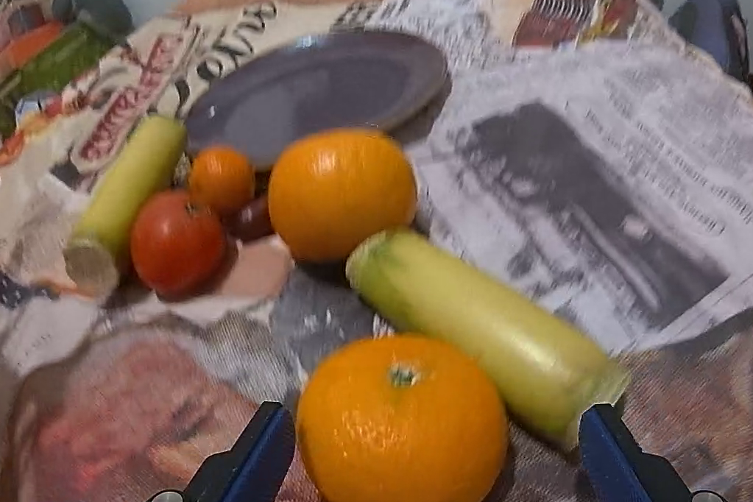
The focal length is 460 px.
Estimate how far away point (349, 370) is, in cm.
12.5
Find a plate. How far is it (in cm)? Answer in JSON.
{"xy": [316, 97], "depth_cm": 29.7}
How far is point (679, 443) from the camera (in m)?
0.142
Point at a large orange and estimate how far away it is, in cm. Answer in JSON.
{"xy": [402, 432], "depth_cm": 11.2}
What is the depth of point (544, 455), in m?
0.150
